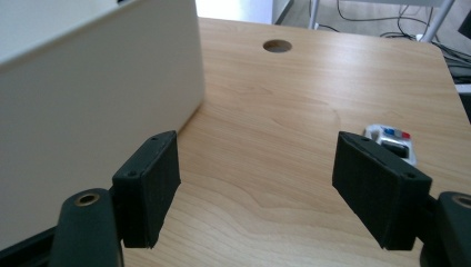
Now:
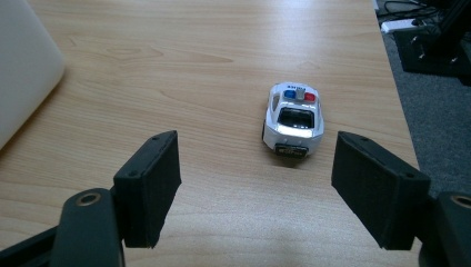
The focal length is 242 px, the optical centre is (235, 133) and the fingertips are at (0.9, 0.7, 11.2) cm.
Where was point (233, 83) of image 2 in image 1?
[330, 121]
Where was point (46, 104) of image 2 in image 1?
[192, 118]
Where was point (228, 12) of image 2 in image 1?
[320, 67]
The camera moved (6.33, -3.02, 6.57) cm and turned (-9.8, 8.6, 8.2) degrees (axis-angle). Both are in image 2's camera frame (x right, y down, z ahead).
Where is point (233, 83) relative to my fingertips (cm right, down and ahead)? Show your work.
In image 1: (330, 121)
Lens distortion: small
Corrected for the turn = (330, 121) rotated by (9.8, -8.6, -8.2) degrees = (287, 70)
Shift in x = 287 - 233 = 54 px
Pixels from centre = 287 - 235 = 52 px
Depth = (focal length * move right - pixels from centre * move ahead) / shift = (242 * 6.33 - 52 * 6.57) / 54 = (1531.86 - 341.64) / 54 = 1190.22 / 54 = 22.0 cm
Right of the camera = (x - centre x) * depth / focal length = (233 - 235) * 22.0 / 242 = -0.2 cm
Down from the camera = (y - centre y) * depth / focal length = (83 - 133) * 22.0 / 242 = -4.5 cm
From the fingertips = (right, down, depth) - fingertips = (-0.2, -4.5, 22.0) - (0.9, 0.7, 11.2) = (-1.1, -5.2, 10.8) cm
Is that point where the fingertips would close? no
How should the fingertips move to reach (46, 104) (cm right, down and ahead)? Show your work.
In image 1: (192, 118)
Lens distortion: small
Corrected for the turn = (192, 118) rotated by (9.8, -8.6, -8.2) degrees = (147, 84)
Shift in x = 147 - 46 = 101 px
Pixels from centre = 147 - 235 = -88 px
Depth = (focal length * move right - pixels from centre * move ahead) / shift = (242 * 6.33 - (-88) * 6.57) / 101 = (1531.86 - (-578.16)) / 101 = 2110.02 / 101 = 20.9 cm
Right of the camera ~ -16.5 cm
Down from the camera ~ -2.5 cm
From the fingertips = (right, down, depth) - fingertips = (-16.5, -2.5, 20.9) - (0.9, 0.7, 11.2) = (-17.4, -3.2, 9.7) cm
Is that point where the fingertips would close? no
